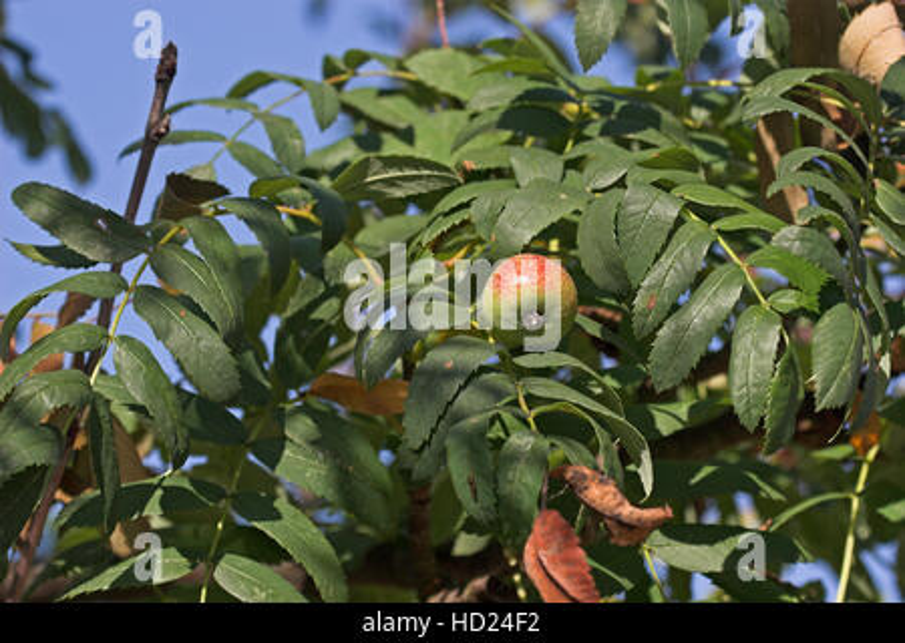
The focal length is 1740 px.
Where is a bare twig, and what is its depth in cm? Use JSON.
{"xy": [107, 304], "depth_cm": 48.0}
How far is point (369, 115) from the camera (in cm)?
63.5
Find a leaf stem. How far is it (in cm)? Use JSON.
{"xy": [853, 523], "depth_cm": 56.8}
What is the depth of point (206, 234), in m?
0.475
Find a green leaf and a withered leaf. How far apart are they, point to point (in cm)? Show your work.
Green leaf: at (143, 501), depth ≈ 47.8 cm
Withered leaf: at (614, 505), depth ≈ 42.3 cm
Offset in the image plane ≈ 12.4 cm
Depth offset = 47.8 - 42.3 = 5.5 cm
Total distance = √(offset in the image plane² + depth offset²) = √(12.4² + 5.5²) = 13.6 cm
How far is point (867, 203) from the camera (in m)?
0.506
